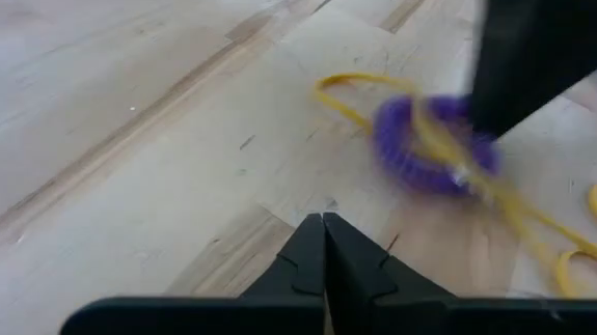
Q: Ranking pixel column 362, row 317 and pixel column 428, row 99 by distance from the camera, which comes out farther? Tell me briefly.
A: My answer is pixel column 428, row 99.
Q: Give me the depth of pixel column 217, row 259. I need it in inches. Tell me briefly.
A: Depth: 4 inches.
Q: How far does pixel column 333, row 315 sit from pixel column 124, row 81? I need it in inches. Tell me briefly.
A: roughly 5 inches
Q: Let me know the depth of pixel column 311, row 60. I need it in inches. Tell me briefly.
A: The depth is 7 inches.
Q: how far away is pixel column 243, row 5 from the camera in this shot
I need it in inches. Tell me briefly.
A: Roughly 7 inches from the viewpoint.
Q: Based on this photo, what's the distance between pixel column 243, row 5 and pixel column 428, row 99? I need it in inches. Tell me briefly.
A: Just about 4 inches.
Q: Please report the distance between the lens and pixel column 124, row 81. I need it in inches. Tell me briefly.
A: Depth: 6 inches.
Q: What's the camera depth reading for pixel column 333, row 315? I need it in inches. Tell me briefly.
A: I'd say 3 inches.
